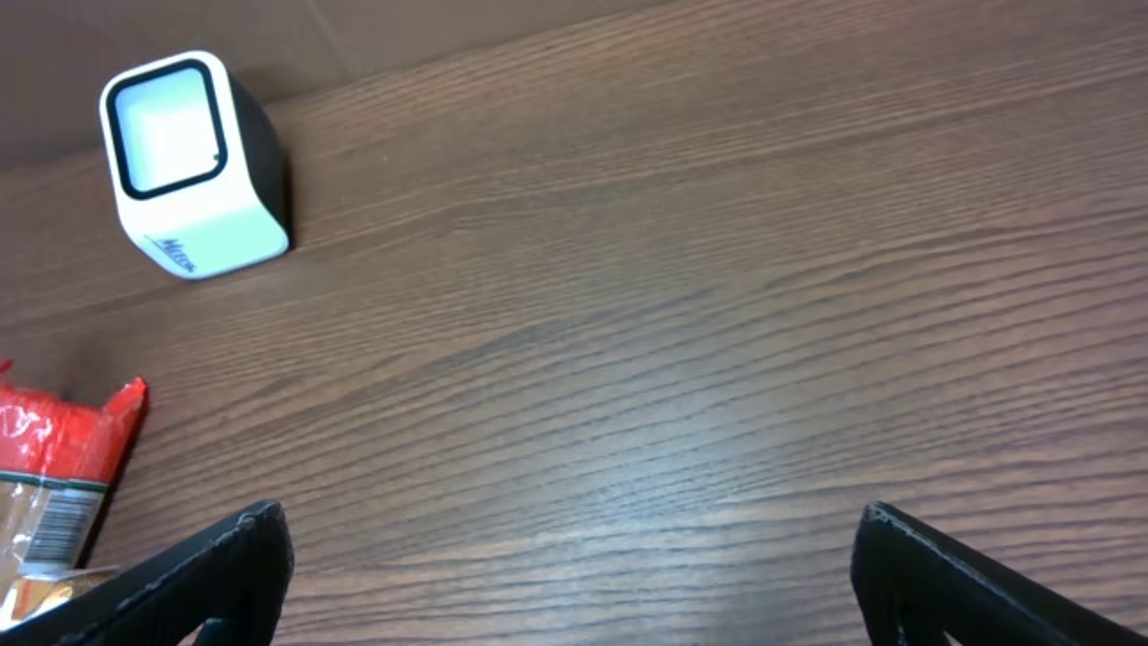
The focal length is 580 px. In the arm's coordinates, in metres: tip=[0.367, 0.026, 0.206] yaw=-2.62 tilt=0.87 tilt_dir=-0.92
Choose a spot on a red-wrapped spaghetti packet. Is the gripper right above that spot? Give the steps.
Red-wrapped spaghetti packet: pixel (61, 438)
Spot straight below the gripper: (633, 570)
Gap right in the image ≈ -0.325 m
Gap up in the image ≈ 0.067 m
Image right, in the arm's axes = (cos(yaw), sin(yaw)) = (cos(-2.62), sin(-2.62)) = (-0.867, -0.498)
Image up, in the arm's axes = (-sin(yaw), cos(yaw)) = (0.498, -0.867)
Move = gap right × image right + gap up × image up = -0.325 × (-0.867, -0.498) + 0.067 × (0.498, -0.867) = (0.315, 0.104) m
Goal = tip + move = (0.367, 0.026) + (0.315, 0.104) = (0.682, 0.130) m
Distance to move = √(0.315² + 0.104²) = 0.332 m
Lined up (within 0.02 m)? 0.332 ≥ 0.02, so no
